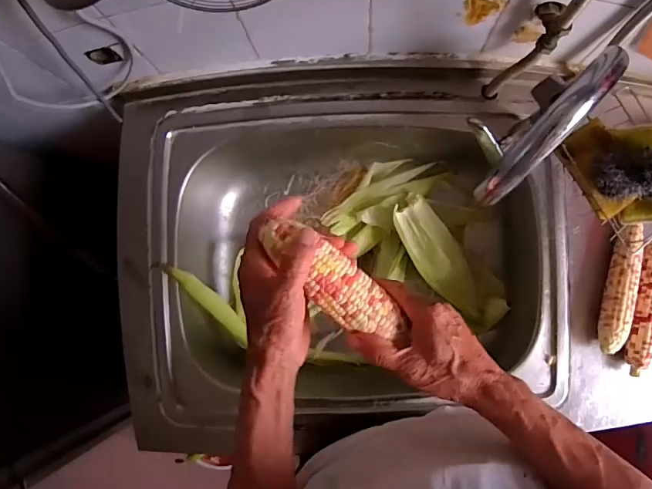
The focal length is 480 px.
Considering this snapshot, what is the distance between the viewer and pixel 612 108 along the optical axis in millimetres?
490

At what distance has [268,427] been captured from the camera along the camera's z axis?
0.40m

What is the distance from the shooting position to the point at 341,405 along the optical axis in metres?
0.64

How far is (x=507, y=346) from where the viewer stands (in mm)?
665

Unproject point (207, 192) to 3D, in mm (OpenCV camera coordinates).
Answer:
(-193, -86, 751)

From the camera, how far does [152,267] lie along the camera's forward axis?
0.66 metres

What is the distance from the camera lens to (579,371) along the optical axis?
1.965 ft

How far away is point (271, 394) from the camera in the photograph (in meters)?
0.40

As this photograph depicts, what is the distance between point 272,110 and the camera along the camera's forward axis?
0.66 meters

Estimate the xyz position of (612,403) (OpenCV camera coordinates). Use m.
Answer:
(0.423, 0.235, 0.585)

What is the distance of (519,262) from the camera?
700 millimetres

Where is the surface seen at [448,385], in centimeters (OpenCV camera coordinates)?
(10.5, 12.2, 38.9)
